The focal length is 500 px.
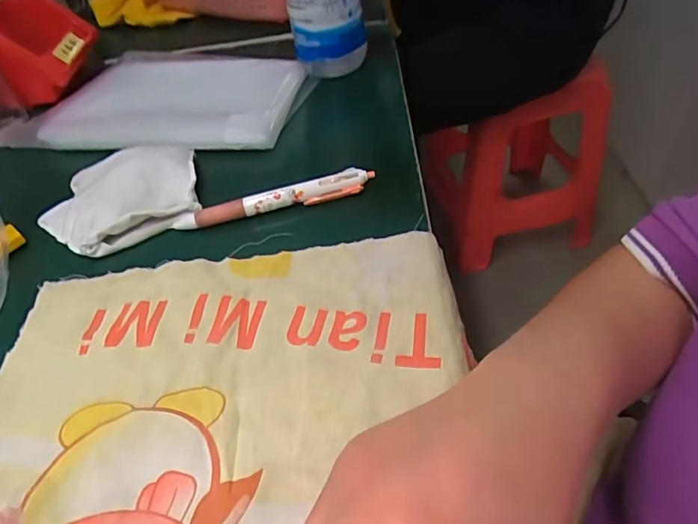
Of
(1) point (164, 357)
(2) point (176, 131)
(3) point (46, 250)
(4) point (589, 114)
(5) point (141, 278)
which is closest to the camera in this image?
(1) point (164, 357)

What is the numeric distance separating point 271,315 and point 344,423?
81mm

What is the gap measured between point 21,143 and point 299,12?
0.922 ft

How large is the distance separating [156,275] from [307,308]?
4.23 inches

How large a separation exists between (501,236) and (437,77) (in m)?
0.42

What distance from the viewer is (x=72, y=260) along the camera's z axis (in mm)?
345

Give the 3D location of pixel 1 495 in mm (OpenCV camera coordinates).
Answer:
(-163, 109, 235)

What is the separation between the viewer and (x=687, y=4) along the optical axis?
1.05 meters

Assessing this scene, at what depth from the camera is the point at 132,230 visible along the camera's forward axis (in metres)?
0.35

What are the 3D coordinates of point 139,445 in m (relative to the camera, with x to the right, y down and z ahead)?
(-0.102, 0.089, 0.244)

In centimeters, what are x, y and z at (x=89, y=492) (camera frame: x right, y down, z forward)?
(-12.0, 10.6, 23.1)

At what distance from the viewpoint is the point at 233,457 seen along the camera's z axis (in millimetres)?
233

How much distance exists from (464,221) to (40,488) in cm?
102.9

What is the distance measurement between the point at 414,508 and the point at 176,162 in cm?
31.9

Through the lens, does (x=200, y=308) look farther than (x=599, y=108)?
No

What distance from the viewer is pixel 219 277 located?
12.42 inches

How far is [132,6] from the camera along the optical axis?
2.253 feet

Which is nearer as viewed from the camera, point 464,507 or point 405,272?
point 464,507

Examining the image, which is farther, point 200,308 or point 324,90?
point 324,90

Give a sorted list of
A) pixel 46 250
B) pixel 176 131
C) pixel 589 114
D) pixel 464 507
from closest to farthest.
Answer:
pixel 464 507 → pixel 46 250 → pixel 176 131 → pixel 589 114

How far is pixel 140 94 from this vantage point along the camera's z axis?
47.0 centimetres

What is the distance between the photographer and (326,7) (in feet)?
1.44

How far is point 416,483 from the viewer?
14.7 centimetres
